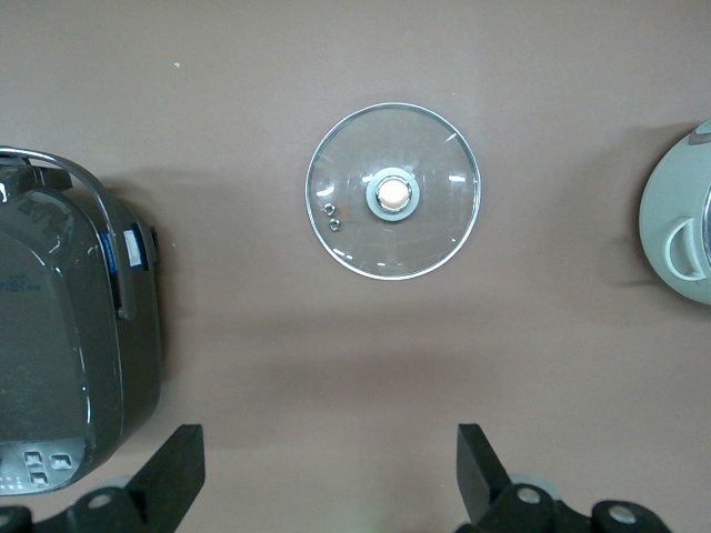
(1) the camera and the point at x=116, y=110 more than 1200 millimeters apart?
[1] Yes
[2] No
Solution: [2] No
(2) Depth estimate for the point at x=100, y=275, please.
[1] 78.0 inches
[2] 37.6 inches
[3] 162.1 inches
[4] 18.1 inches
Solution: [4] 18.1 inches
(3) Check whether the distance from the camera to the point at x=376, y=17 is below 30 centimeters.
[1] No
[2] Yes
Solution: [1] No
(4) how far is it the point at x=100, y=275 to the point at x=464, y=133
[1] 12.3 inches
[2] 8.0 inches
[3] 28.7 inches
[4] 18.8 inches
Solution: [4] 18.8 inches
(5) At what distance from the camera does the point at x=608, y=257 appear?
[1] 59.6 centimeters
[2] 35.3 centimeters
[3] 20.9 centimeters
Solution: [1] 59.6 centimeters
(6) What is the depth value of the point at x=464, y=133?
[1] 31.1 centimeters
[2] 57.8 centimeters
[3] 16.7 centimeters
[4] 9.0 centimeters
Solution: [2] 57.8 centimeters
